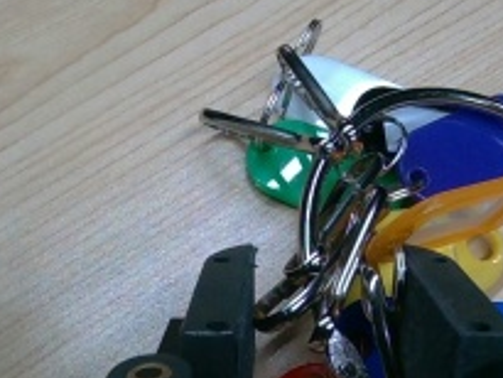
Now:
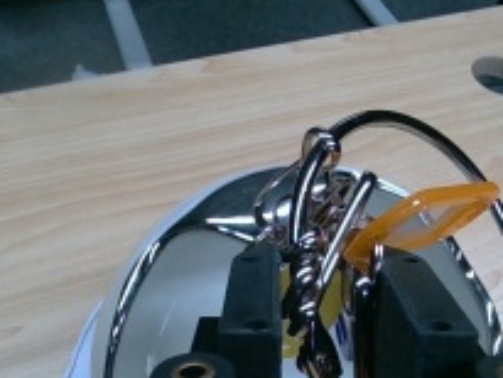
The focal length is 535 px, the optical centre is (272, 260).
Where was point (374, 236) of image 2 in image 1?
moved
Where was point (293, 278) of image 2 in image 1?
moved
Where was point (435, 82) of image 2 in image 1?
out of view
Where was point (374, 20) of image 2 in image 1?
out of view
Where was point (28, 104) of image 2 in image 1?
out of view
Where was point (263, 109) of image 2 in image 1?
out of view
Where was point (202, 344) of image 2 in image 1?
on the gripper
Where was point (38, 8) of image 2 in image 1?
out of view
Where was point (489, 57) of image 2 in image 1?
out of view
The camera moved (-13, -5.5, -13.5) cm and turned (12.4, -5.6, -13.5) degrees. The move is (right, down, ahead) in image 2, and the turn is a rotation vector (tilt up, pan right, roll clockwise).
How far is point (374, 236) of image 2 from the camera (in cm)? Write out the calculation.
Match in image 1: it moved, so can't triangulate
Depth: about 12.2 cm
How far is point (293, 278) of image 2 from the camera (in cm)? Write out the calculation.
Match in image 1: it moved, so can't triangulate
Depth: about 11.5 cm
